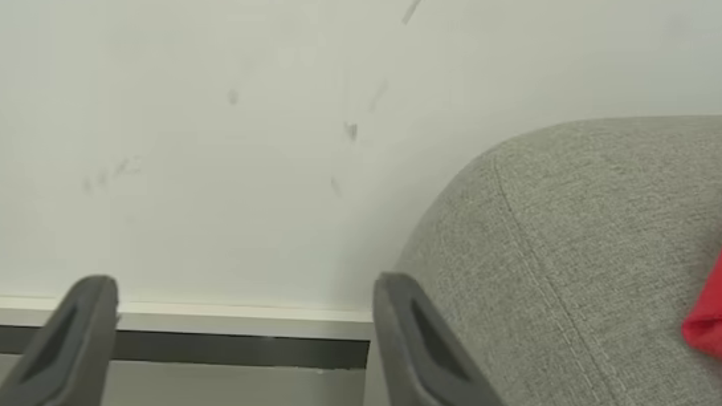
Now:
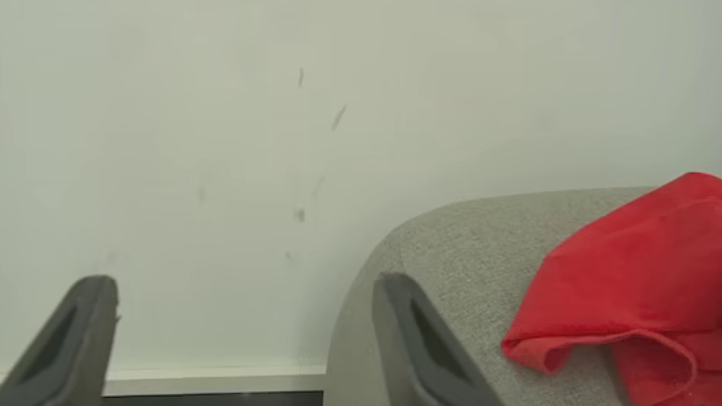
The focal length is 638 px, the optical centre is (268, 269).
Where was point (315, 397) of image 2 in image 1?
[359, 347]
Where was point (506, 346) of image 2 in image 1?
[691, 329]
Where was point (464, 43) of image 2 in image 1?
out of view
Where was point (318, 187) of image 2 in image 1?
[380, 96]
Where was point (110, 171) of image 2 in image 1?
[122, 59]
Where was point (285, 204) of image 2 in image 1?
[337, 115]
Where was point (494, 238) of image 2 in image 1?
[644, 168]
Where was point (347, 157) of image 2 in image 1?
[421, 58]
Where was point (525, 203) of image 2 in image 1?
[674, 126]
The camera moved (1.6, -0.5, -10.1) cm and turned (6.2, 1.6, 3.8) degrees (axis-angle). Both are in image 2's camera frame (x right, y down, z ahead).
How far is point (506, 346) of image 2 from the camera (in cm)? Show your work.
Same point in image 1: (691, 329)
Lens distortion: small
With the camera's turn undone = (691, 329) rotated by (-6.2, -1.6, -3.8) degrees = (677, 370)
Disparity in x = 677 - 506 = 171 px
Pixels from centre = 677 - 268 = 409 px
Depth = (focal length × move right - pixels from centre × move ahead) / disparity = (638 × 1.6 - 409 × (-10.1)) / 171 = (1020.8 - (-4130.9)) / 171 = 5151.7 / 171 = 30.1 cm
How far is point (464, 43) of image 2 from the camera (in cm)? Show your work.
Same point in image 1: out of view, so can't triangulate
Depth ≈ 50.9 cm
